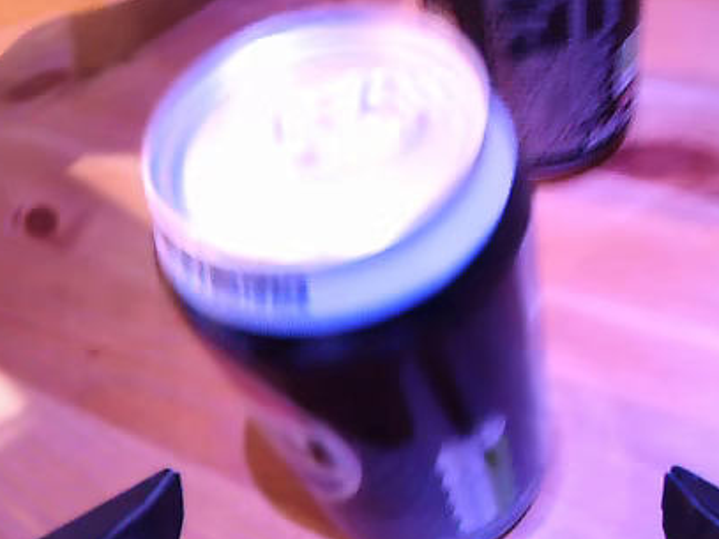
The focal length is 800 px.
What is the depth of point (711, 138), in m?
0.258
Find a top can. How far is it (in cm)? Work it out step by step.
Pixel: (315, 152)
Opposite edges: (148, 203), (511, 133)
Size in pixels = sqrt((511 - 148)^2 + (203 - 133)^2) = 370 px
True size: about 5.6 cm
Distance = focal length * true size / size in pixels = 800 * 5.6 / 370 = 12.1 cm
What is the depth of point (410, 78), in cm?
12.2
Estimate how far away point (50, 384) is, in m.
0.247
